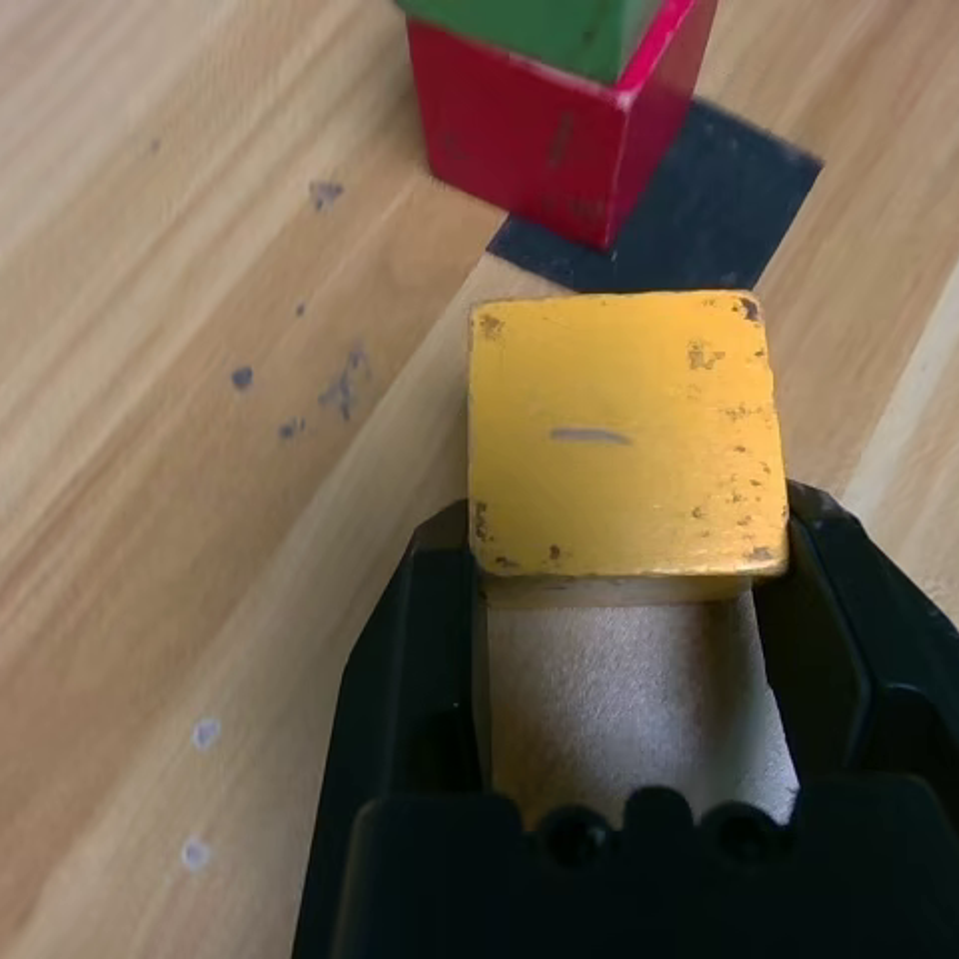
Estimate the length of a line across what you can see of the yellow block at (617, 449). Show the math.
Real size ≈ 4.3 cm
Edge pixels: (469, 455), (779, 444)
Size in the image = sqrt((779 - 469)^2 + (455 - 444)^2) = 310 px
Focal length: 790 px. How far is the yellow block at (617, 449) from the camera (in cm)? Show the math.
Distance = focal length * real size / size in the image = 790 * 4.3 / 310 = 11.0 cm
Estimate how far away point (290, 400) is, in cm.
14.4
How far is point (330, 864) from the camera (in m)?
0.071
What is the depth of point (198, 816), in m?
0.123
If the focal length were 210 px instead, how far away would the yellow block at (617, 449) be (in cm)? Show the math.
Distance = focal length * real size / size in the image = 210 * 4.3 / 310 = 2.9 cm
